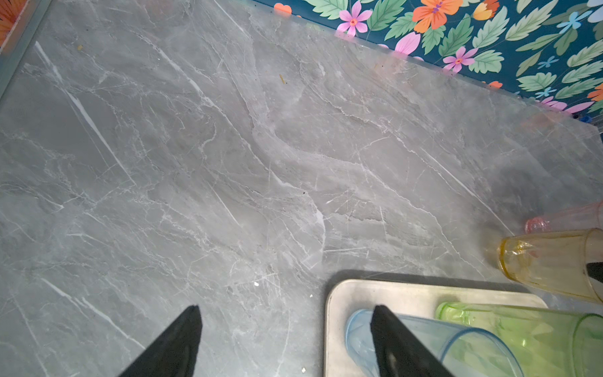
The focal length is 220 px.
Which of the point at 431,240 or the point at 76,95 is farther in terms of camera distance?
the point at 431,240

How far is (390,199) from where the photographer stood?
35.5 cm

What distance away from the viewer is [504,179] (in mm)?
449

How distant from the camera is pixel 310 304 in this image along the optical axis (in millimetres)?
277

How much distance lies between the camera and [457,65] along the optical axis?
1.663 feet

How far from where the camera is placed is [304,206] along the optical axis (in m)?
0.309

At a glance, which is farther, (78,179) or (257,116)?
(257,116)

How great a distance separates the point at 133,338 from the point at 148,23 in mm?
374

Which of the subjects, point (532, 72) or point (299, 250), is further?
point (532, 72)

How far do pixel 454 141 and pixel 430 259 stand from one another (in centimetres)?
22.2

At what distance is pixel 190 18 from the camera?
1.085 feet

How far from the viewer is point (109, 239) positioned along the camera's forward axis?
230mm

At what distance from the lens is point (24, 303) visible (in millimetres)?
195

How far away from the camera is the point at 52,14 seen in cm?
27.1

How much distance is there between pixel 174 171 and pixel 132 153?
51 millimetres

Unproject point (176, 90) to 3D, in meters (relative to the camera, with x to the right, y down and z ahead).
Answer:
(-0.169, -0.124, 0.295)

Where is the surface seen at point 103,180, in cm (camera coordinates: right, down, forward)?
(-22.4, -0.8, 24.2)

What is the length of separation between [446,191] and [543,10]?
1.076ft

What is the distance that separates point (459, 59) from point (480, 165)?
0.727 ft

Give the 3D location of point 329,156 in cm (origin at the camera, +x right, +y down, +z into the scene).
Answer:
(4.0, -4.5, 34.2)

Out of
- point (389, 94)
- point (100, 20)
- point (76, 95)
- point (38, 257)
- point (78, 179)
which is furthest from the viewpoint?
point (389, 94)

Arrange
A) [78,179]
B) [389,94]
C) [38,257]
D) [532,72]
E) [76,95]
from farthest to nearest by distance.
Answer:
[532,72]
[389,94]
[76,95]
[78,179]
[38,257]
